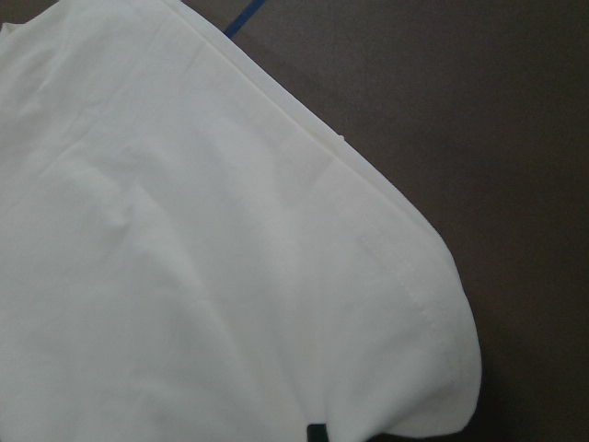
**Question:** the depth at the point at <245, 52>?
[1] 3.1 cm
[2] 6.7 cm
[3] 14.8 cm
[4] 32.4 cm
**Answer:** [4]

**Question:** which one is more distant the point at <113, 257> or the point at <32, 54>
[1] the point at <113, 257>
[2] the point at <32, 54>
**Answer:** [2]

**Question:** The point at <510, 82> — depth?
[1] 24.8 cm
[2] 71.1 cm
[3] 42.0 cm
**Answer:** [1]

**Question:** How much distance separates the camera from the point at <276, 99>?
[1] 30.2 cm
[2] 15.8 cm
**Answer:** [1]

